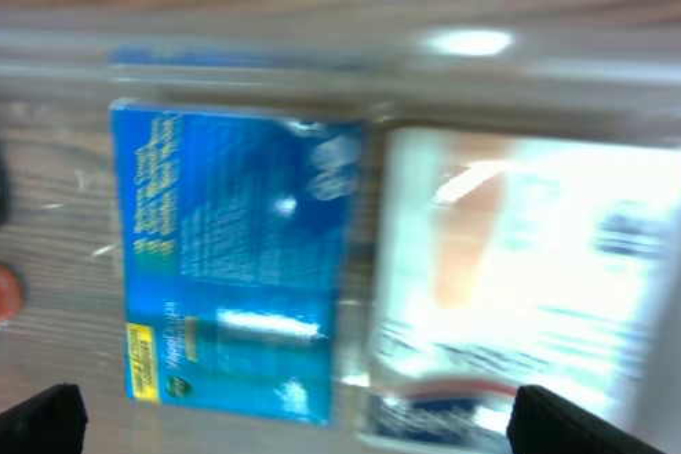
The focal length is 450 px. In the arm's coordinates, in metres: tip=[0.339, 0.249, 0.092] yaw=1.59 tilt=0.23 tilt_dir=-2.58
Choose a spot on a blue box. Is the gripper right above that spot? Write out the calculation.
Blue box: at (237, 180)
Where the gripper would land: (313, 307)
Gap right in the picture ~ -0.026 m
Gap up in the picture ~ 0.044 m
Picture right, in the arm's axes = (cos(yaw), sin(yaw)) = (cos(1.59), sin(1.59)) = (-0.019, 1.000)
Picture up, in the arm's axes = (-sin(yaw), cos(yaw)) = (-1.000, -0.019)
Move = gap right * picture right + gap up * picture up = -0.026 * (-0.019, 1.000) + 0.044 * (-1.000, -0.019) = (-0.044, -0.027) m
Goal = tip + move = (0.339, 0.249) + (-0.044, -0.027) = (0.295, 0.222) m
Length of the move = sqrt((-0.044)**2 + (-0.027)**2) = 0.052 m
Lined up (within 0.02 m)? 0.052 >= 0.02, so no
